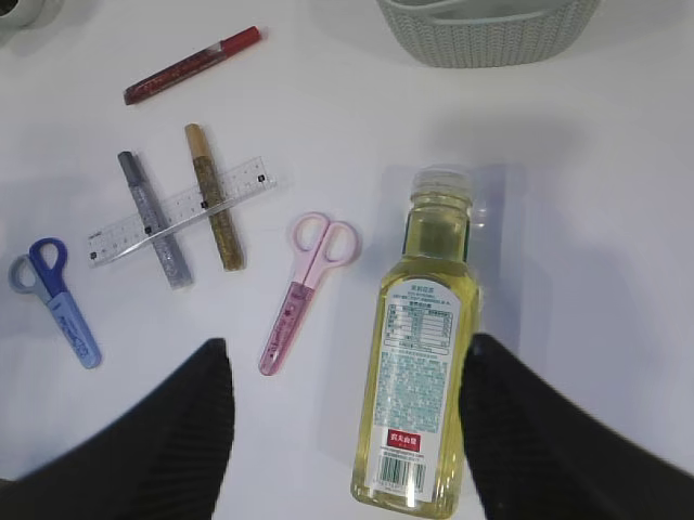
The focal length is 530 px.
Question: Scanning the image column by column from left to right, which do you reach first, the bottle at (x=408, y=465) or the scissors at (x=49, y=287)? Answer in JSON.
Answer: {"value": "the scissors"}

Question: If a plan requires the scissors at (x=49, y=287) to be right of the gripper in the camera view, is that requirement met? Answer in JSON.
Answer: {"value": "no"}

